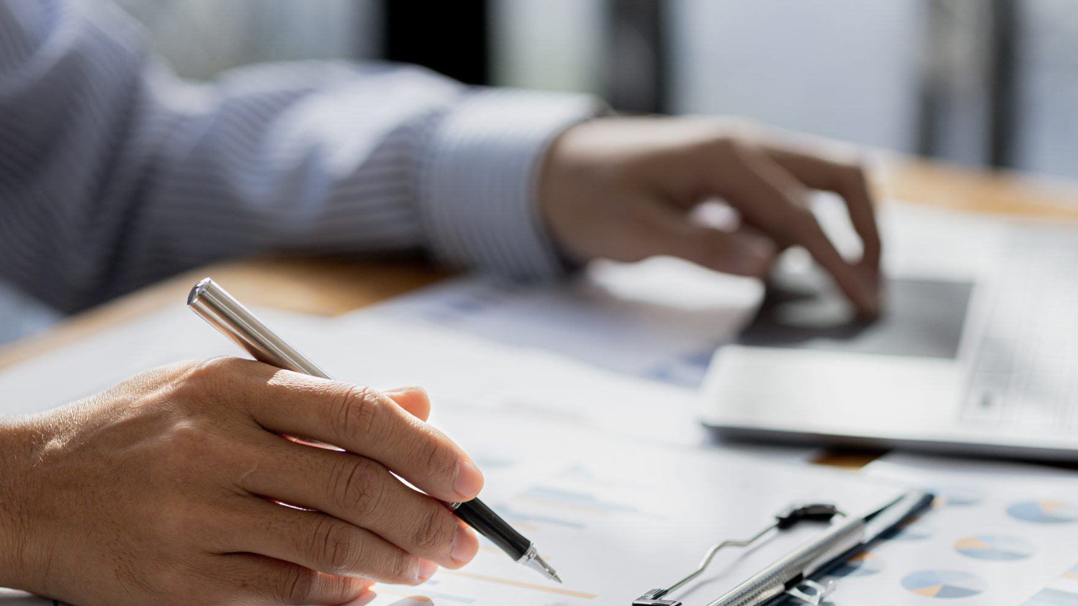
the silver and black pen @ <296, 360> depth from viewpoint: 57.8 centimetres
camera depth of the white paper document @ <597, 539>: 60.9 centimetres
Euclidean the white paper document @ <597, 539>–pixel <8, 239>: 46.7 centimetres
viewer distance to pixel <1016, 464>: 67.7 centimetres
